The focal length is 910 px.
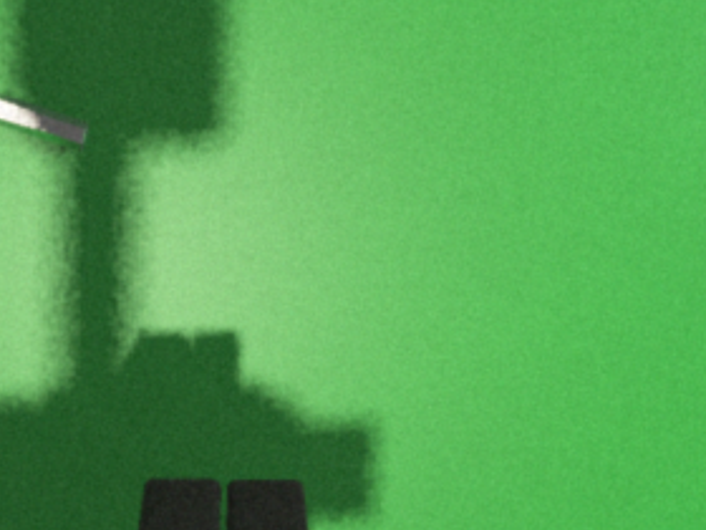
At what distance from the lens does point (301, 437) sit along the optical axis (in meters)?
0.196

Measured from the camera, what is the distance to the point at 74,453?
185 millimetres

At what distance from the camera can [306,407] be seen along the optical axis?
19.6 cm

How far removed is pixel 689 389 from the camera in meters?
0.218

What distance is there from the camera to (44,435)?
183 millimetres

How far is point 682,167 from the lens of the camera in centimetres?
21.2

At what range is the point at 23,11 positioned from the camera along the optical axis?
17.6cm
